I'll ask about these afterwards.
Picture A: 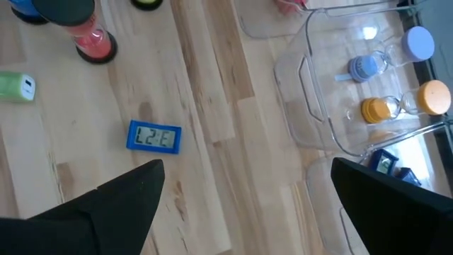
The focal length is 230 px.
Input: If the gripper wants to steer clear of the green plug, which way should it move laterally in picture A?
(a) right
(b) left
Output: (a) right
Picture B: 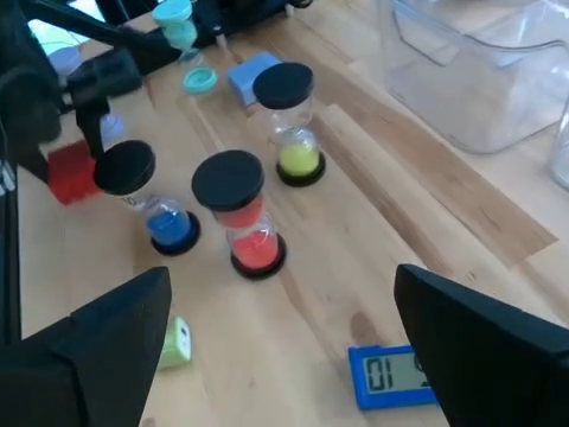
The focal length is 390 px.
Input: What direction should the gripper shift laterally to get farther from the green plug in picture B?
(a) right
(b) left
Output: (a) right
